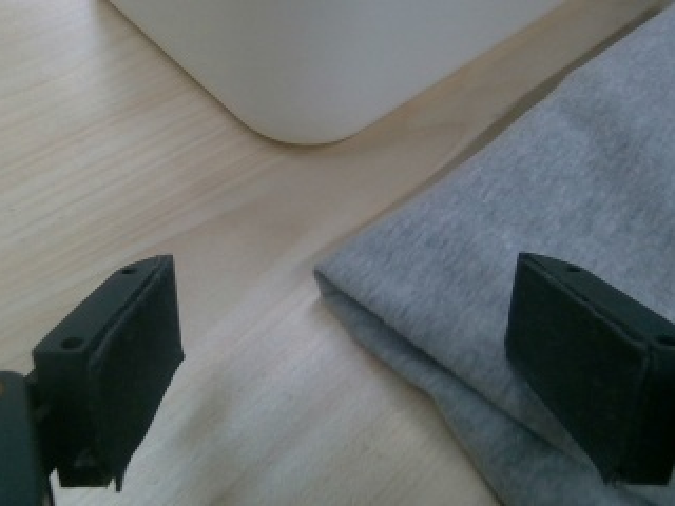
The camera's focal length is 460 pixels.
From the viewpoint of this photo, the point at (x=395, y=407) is 125 mm away.
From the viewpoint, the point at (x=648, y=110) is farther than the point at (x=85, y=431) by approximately 99 mm.
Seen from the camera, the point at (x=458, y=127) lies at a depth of 183 mm.
